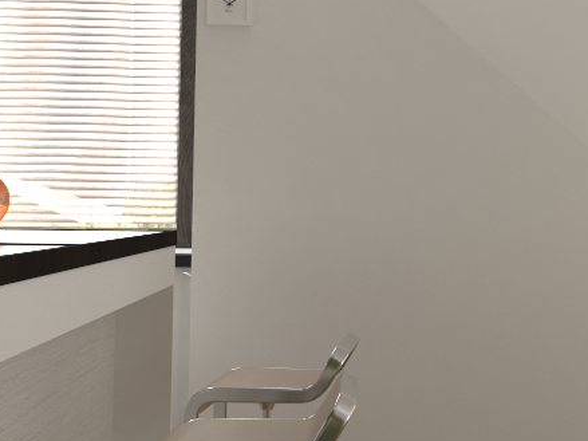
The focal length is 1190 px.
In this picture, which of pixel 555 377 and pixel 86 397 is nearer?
pixel 86 397

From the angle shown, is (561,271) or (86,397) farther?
(561,271)

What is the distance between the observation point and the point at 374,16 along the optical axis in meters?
4.90

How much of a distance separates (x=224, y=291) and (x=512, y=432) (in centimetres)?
132

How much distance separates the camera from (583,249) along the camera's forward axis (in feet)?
16.0

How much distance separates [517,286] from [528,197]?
0.37 meters

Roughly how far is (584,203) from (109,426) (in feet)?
6.82

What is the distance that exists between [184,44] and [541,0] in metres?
1.55

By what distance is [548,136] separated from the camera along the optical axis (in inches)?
192

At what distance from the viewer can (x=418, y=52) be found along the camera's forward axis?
4.89 meters

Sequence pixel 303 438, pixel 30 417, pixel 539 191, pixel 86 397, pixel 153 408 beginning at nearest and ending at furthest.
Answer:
pixel 303 438 → pixel 30 417 → pixel 86 397 → pixel 153 408 → pixel 539 191

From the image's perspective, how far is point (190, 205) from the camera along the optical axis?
5.22 m

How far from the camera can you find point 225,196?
494 cm

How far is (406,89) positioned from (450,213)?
549mm

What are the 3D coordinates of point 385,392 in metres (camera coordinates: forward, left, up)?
(4.92, -0.38, -0.70)

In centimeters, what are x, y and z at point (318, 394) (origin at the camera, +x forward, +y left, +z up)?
(324, -7, -47)

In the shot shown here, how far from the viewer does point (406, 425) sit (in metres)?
4.92

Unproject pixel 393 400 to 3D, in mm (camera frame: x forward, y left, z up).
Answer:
(4920, -410, -738)

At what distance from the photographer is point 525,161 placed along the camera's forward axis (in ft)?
16.0

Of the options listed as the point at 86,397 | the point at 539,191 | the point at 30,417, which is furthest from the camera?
the point at 539,191

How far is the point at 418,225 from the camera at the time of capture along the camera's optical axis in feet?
16.1

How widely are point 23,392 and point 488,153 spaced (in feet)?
7.69
